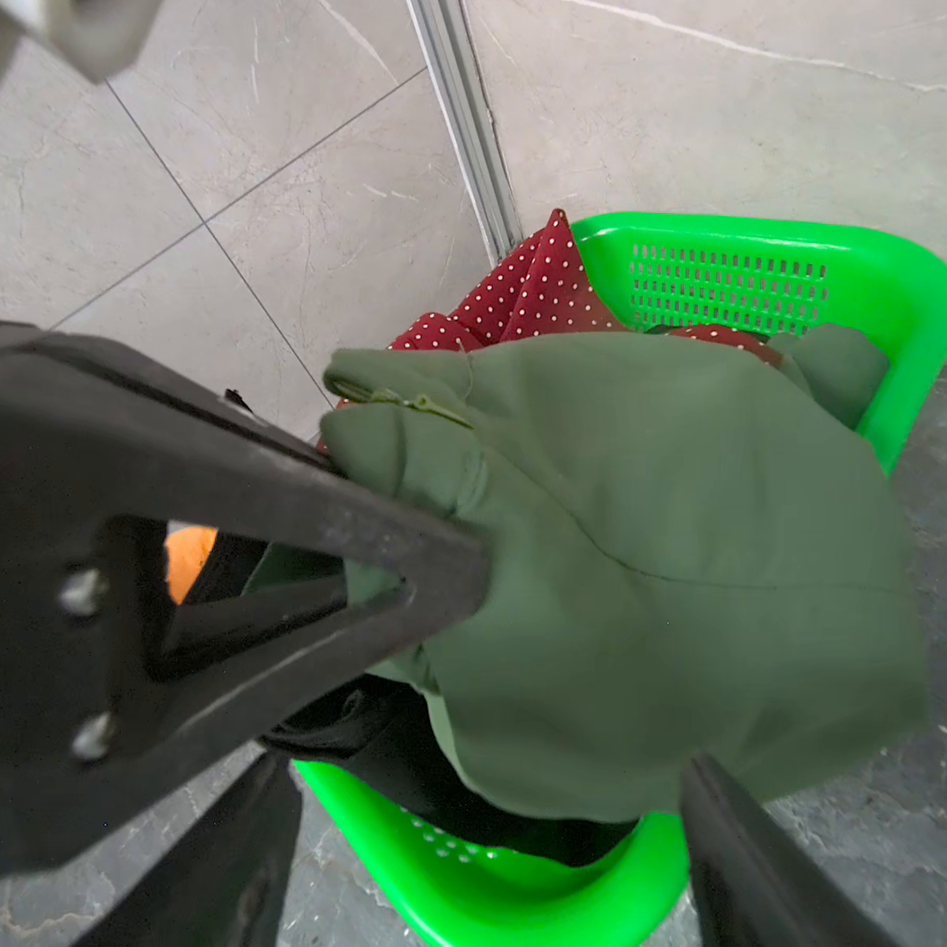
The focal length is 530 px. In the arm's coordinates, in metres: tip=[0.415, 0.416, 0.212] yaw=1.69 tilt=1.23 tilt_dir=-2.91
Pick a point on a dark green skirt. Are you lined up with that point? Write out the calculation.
Dark green skirt: at (663, 574)
Going straight down, the gripper lands at: (627, 912)
Gap right in the image ≈ 0.037 m
Gap up in the image ≈ 0.047 m
Image right, in the arm's axes = (cos(yaw), sin(yaw)) = (cos(1.69), sin(1.69)) = (-0.119, 0.993)
Image up, in the arm's axes = (-sin(yaw), cos(yaw)) = (-0.993, -0.119)
Move = gap right · image right + gap up · image up = 0.037 · (-0.119, 0.993) + 0.047 · (-0.993, -0.119) = (-0.051, 0.031) m
Goal = tip + move = (0.415, 0.416) + (-0.051, 0.031) = (0.364, 0.447) m
Length of the move = √((-0.051)² + 0.031²) = 0.060 m
Lined up (within 0.02 m)? 0.060 ≥ 0.02, so no
